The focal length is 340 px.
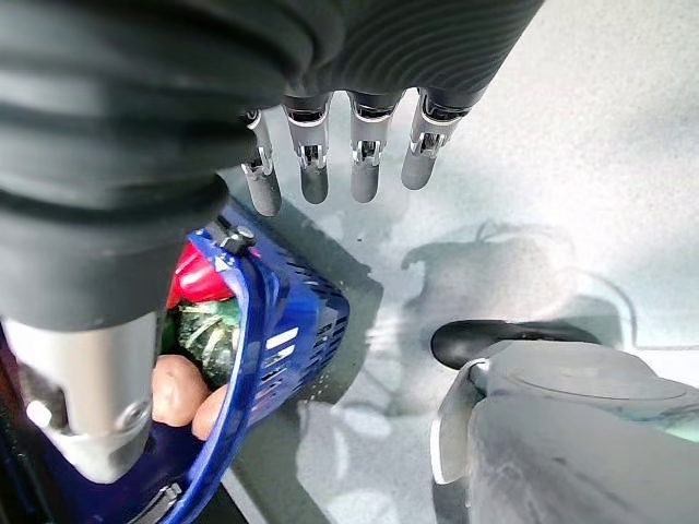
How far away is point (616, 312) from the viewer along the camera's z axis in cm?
48.9

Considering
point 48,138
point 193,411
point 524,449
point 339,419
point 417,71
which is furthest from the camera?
point 339,419

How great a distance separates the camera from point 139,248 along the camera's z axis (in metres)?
0.049

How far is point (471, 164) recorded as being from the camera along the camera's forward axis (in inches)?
21.25

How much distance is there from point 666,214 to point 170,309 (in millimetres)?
704

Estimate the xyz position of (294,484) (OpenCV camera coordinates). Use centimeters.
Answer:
(-6.8, 38.0, 64.2)

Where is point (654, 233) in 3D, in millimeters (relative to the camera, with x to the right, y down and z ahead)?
(447, -62, 478)

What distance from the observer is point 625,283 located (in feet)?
1.601

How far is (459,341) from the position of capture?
19.54 inches

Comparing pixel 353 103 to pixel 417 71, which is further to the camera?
pixel 353 103

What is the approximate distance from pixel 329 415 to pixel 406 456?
146mm

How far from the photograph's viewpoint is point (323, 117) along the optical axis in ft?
0.469

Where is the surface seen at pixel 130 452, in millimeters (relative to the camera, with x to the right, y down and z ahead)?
(-43, 38, 75)

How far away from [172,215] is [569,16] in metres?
0.698

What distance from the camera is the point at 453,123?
0.446 feet

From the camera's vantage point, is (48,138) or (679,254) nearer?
(48,138)

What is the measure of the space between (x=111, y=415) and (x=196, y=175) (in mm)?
46

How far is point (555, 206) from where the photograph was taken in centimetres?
50.9

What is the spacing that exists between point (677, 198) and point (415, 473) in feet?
1.831

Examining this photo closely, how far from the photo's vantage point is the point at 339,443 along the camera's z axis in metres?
0.615

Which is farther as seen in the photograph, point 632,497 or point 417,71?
point 632,497

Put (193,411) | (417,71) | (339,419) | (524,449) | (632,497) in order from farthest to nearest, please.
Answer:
(339,419) → (193,411) → (524,449) → (632,497) → (417,71)

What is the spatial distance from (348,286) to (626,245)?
1.327 feet
